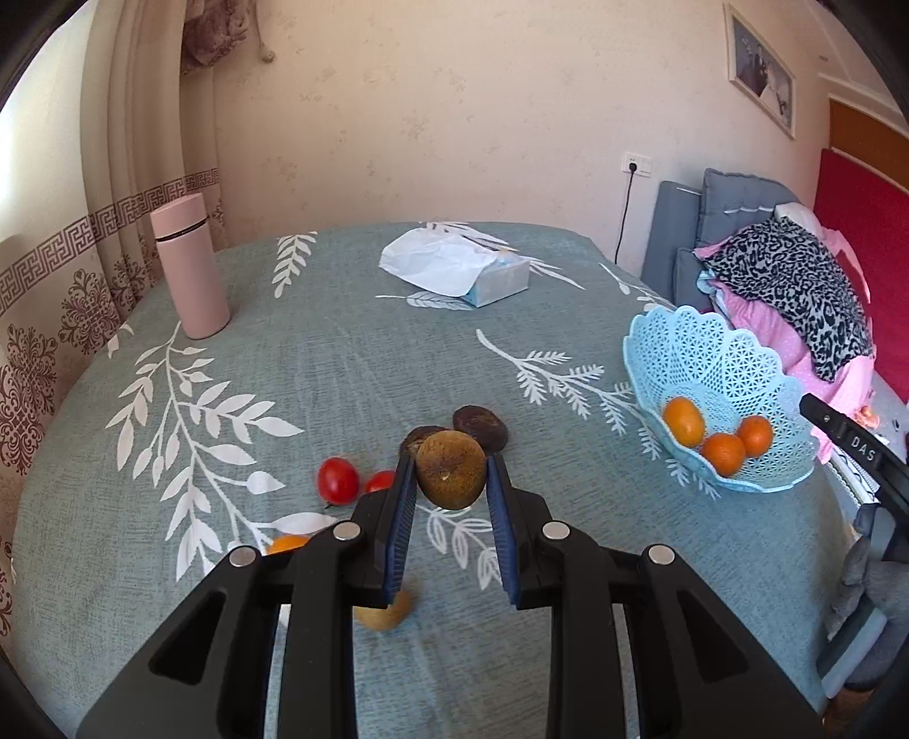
comparing the brown round fruit at <449, 457> and the tissue box at <503, 278>, the one that's actually smaller is the brown round fruit.
Moving the brown round fruit at <449, 457> over to the pink tumbler requires a horizontal shift in the frame to the left.
Relative to the light blue lattice basket at <686, 352>, the pink tumbler is on the left in the image.
the pink tumbler is the destination; in depth from the camera, the tissue box at <503, 278> goes closer
If the tissue box at <503, 278> were picked up and set down at the pink tumbler, it would have traveled across the image to the left.
Compared with the light blue lattice basket at <686, 352>, the brown round fruit at <449, 457> is, in distance from the camera, closer.
The way the light blue lattice basket at <686, 352> must go, vertically in the frame, to land at the pink tumbler is up.
